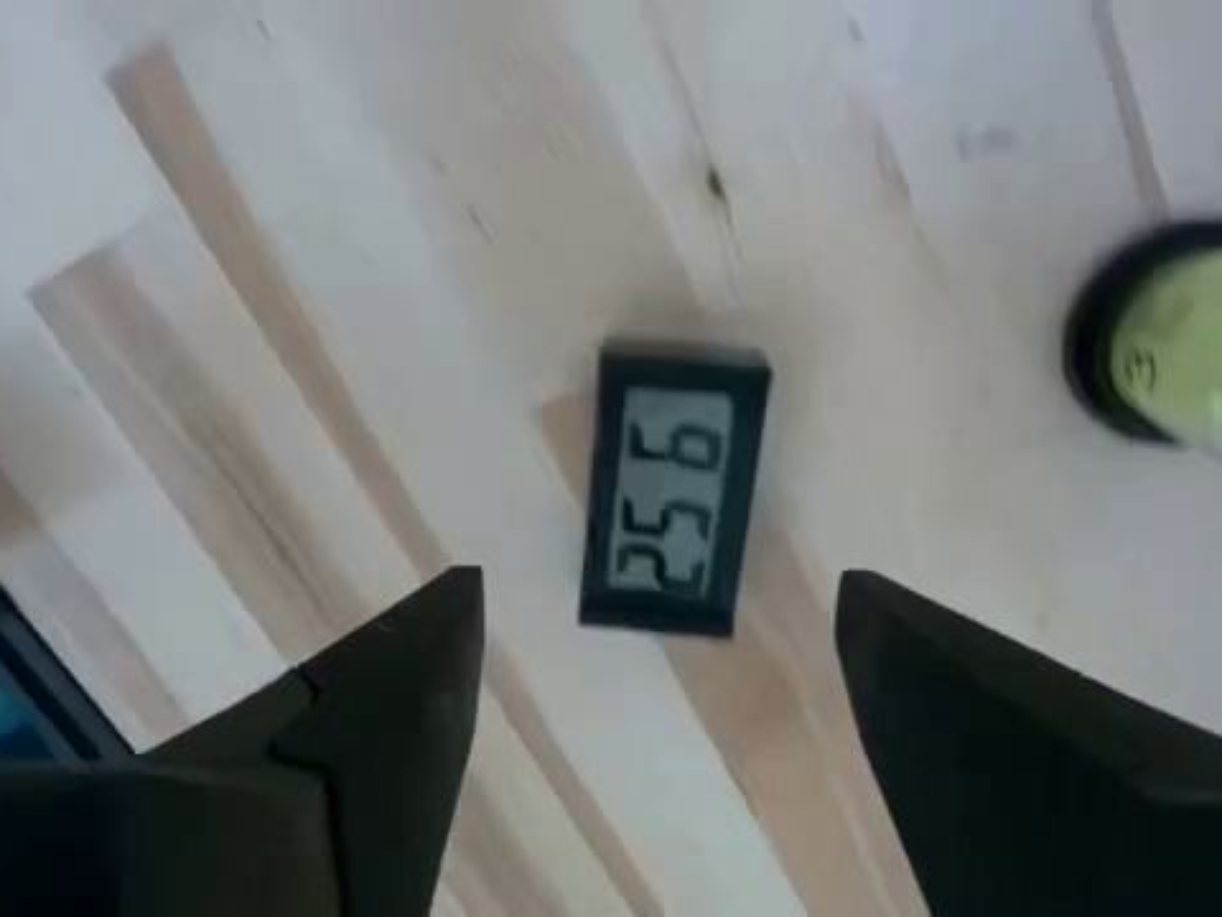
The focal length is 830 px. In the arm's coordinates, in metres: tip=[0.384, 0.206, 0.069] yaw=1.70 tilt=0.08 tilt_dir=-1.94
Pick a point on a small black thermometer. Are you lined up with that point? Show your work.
Small black thermometer: pixel (678, 520)
Where the gripper would land: (660, 453)
Gap right in the image ≈ 0.004 m
Gap up in the image ≈ -0.016 m
Image right, in the arm's axes = (cos(yaw), sin(yaw)) = (cos(1.70), sin(1.70)) = (-0.129, 0.992)
Image up, in the arm's axes = (-sin(yaw), cos(yaw)) = (-0.992, -0.129)
Move = gap right * image right + gap up * image up = 0.004 * (-0.129, 0.992) + (-0.016) * (-0.992, -0.129) = (0.015, 0.006) m
Goal = tip + move = (0.384, 0.206) + (0.015, 0.006) = (0.399, 0.212) m
Length of the move = sqrt(0.015^2 + 0.006^2) = 0.016 m
Lined up (within 0.02 m)? 0.016 < 0.02, so yes
